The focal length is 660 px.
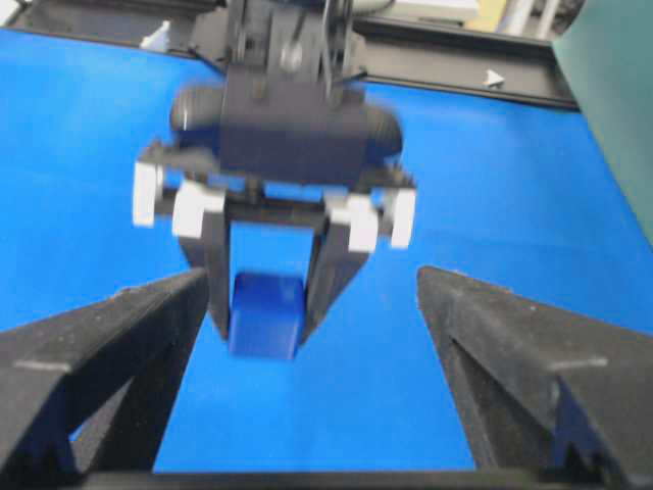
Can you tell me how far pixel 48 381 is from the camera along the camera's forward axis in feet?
0.28

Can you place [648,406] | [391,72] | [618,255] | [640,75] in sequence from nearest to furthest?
[648,406], [618,255], [640,75], [391,72]

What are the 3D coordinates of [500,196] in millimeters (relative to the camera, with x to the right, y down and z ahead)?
(172, -56, 641)

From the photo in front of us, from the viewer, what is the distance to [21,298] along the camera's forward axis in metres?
0.45

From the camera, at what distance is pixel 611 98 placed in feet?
2.41

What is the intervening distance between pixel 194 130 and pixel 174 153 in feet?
0.10

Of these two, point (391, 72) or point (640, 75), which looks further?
point (391, 72)

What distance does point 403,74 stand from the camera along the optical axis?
78.1 centimetres

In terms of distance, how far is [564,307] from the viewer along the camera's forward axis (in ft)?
1.79

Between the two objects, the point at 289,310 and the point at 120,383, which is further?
the point at 289,310

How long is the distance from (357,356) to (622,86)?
466mm

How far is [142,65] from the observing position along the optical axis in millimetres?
705

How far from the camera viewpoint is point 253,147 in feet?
0.81

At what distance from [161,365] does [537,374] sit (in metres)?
0.07

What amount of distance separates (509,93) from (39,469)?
0.78 meters

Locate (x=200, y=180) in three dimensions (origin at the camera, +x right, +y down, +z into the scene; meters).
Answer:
(-0.051, -0.031, 0.279)

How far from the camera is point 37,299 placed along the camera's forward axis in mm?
452

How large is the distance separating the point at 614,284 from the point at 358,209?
37.8 centimetres

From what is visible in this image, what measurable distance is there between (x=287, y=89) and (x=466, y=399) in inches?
6.27

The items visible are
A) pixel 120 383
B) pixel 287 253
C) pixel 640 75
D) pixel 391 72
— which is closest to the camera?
pixel 120 383

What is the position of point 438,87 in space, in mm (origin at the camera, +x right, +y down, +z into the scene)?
(133, -192, 762)

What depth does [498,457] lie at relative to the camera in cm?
11.6

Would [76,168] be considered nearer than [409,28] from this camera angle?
Yes
